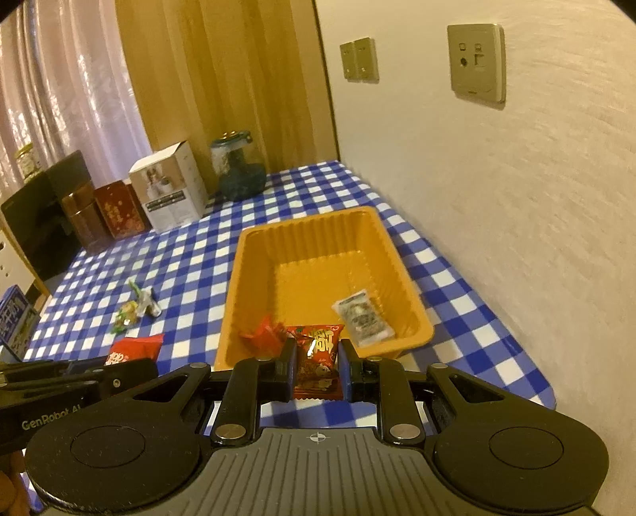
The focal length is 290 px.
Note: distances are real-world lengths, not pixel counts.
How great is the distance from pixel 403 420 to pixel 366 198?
59.1cm

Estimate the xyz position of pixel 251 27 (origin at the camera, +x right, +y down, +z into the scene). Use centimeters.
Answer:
(-16.3, -62.5, 54.2)

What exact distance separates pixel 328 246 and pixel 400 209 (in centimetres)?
17.9

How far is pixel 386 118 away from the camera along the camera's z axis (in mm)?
472

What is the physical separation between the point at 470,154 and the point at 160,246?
64.1cm

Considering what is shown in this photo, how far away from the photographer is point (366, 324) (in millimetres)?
333

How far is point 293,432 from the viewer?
0.058 metres

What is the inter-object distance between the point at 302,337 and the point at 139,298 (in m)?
0.438

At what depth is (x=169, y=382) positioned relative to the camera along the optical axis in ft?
0.251

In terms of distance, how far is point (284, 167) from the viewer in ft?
2.665

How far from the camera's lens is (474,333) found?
0.318 m

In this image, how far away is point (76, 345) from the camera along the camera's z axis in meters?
0.412

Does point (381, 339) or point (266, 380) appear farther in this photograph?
point (381, 339)

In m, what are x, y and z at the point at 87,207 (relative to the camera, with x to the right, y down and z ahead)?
(-0.607, -0.179, 0.607)

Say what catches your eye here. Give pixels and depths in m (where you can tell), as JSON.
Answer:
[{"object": "small red wrapped candy", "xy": [264, 331], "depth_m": 0.318}, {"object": "dark red snack packet", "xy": [318, 357], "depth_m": 0.132}, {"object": "clear-wrapped dark snack", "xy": [363, 319]}]

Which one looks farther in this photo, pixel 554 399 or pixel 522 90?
pixel 554 399

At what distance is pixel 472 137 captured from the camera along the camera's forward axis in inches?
11.11

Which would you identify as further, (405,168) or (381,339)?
(405,168)
